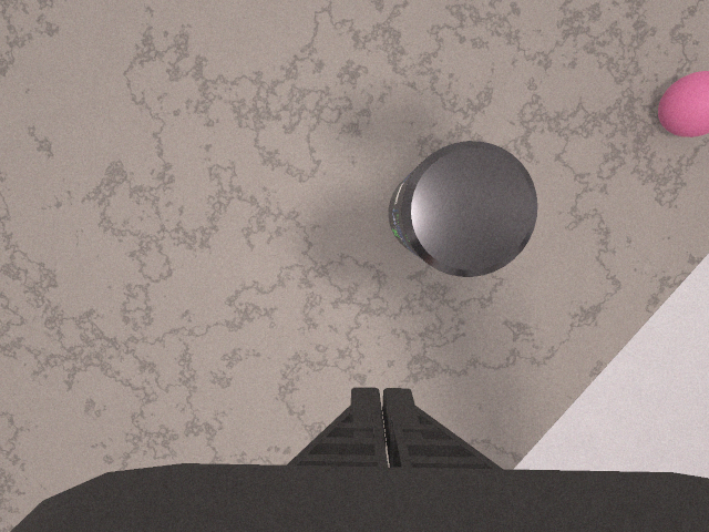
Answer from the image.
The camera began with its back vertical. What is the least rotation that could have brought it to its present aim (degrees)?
approx. 83 degrees

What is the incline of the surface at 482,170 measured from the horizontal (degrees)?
approx. 0 degrees

